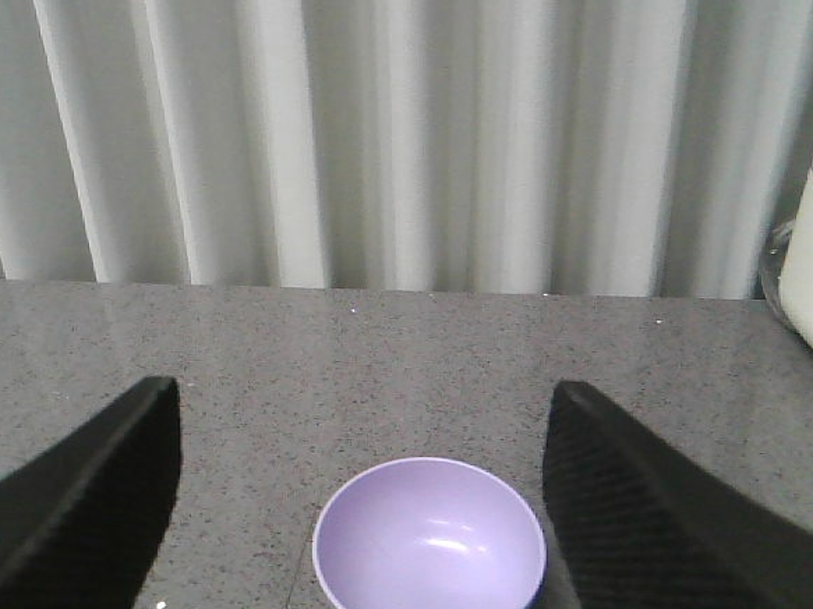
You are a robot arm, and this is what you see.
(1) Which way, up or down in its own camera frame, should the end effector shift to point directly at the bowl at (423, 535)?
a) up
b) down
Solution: b) down
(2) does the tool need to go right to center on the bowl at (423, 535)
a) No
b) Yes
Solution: b) Yes
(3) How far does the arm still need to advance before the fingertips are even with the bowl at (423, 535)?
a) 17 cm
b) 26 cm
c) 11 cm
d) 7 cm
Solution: b) 26 cm
